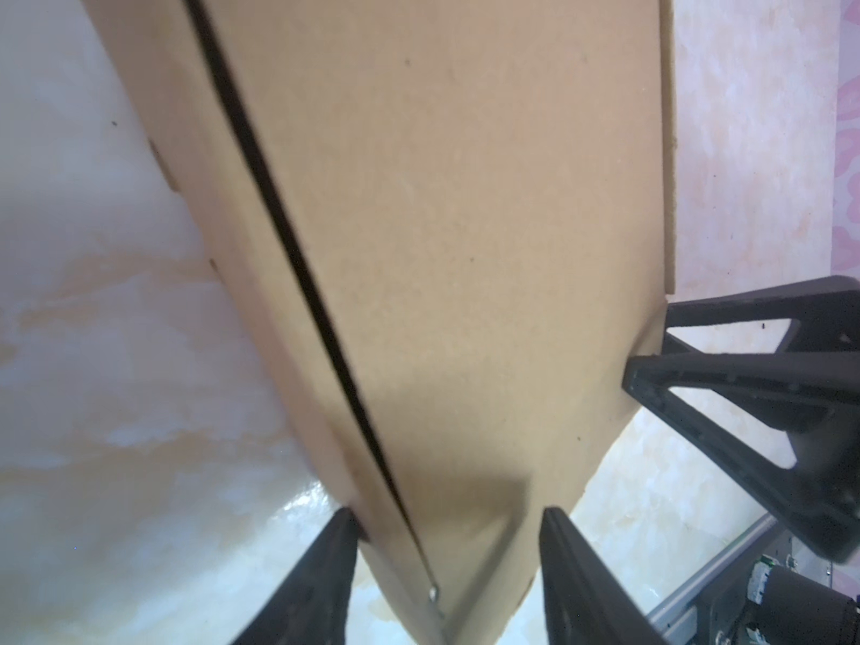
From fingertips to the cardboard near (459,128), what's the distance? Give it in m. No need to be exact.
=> 0.09 m in a straight line.
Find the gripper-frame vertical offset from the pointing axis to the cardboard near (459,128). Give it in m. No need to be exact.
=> You'd move 0.09 m up.
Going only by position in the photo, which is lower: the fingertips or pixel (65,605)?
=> Pixel (65,605) is lower in the photo.
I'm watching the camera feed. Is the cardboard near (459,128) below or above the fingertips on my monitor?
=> The cardboard near (459,128) appears above the fingertips in the photo.
